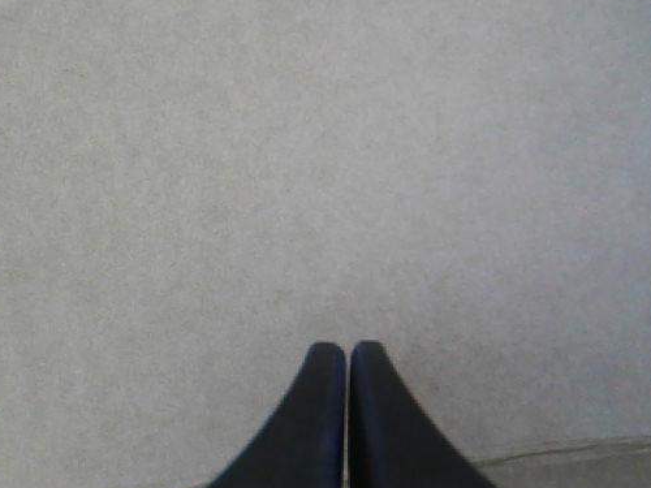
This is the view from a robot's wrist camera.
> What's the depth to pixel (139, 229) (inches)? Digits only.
8.1
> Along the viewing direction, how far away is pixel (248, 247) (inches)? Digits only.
7.6
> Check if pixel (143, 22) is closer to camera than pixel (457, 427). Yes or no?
No
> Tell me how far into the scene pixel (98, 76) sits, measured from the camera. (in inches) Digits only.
8.5
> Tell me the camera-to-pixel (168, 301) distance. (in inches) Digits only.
7.9
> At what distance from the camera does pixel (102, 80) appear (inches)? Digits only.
8.5
